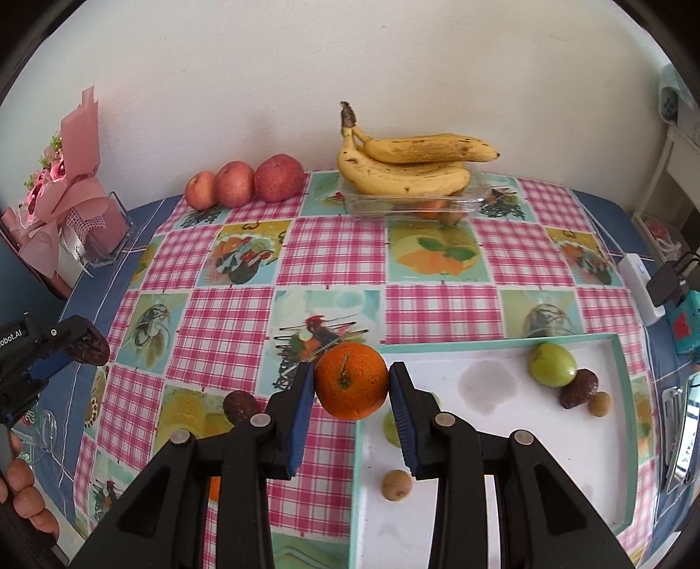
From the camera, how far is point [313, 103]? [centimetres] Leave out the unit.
33.5
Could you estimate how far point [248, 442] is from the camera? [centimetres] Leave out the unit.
6.4
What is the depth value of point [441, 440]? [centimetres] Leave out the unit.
6.8
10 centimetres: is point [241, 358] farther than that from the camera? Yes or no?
Yes
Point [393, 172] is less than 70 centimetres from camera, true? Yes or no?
Yes
